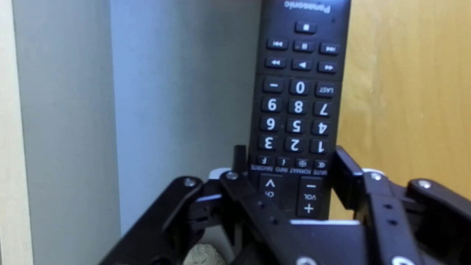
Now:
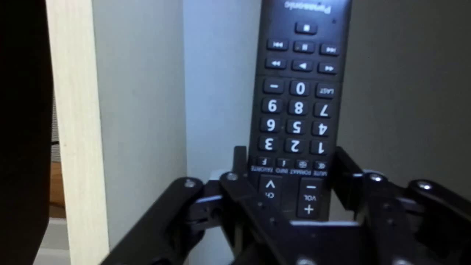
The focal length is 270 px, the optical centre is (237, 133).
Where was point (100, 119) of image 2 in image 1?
[23, 121]
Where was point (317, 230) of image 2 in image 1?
on the gripper
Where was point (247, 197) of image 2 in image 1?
on the gripper
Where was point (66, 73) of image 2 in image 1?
out of view
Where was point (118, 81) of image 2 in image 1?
[41, 95]
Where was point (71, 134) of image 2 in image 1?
[1, 132]
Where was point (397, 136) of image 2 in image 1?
hidden
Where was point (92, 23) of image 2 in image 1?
[17, 56]
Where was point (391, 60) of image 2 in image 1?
hidden
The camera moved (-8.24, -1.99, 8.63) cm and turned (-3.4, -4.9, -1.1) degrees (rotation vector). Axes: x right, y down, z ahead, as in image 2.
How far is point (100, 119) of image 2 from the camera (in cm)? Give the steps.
Same point in image 1: (23, 121)
Lens distortion: small
With the camera's turn undone = (23, 121) rotated by (3.4, 4.9, 1.1) degrees = (58, 102)
Shift in x = 58 - 100 = -42 px
Pixels from centre = 58 - 237 = -179 px
Depth = (focal length × move right - pixels from centre × move ahead) / shift = (270 × (-8.24) - (-179) × 8.63) / (-42) = (-2224.8 - (-1544.77)) / (-42) = -680.03 / (-42) = 16.2 cm
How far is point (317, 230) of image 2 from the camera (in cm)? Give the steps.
Same point in image 1: it moves with the camera, so can't triangulate
Estimated depth ≈ 9.2 cm
